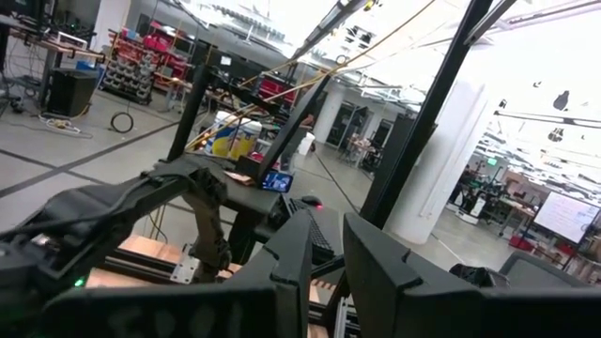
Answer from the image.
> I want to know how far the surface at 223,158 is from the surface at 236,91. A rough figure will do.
0.3 metres
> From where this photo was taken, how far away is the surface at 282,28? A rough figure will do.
5.1 metres
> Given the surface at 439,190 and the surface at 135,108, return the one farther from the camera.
The surface at 135,108
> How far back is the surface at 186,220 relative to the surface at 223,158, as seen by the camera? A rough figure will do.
1.2 metres
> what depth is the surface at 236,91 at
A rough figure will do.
1.2 metres
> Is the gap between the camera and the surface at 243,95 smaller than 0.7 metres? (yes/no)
No
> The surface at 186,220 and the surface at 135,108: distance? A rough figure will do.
3.4 metres
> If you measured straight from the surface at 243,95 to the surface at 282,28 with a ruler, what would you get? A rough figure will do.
4.5 metres
